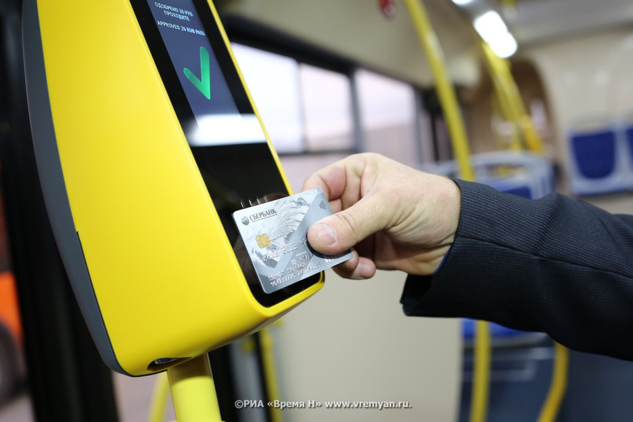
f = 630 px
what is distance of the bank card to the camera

About 15.5 inches.

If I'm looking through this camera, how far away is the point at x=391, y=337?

About 20.8 inches.

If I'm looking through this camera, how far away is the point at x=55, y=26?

About 15.1 inches.

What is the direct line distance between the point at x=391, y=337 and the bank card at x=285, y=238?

About 7.1 inches.

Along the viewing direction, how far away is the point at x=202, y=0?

About 16.3 inches.

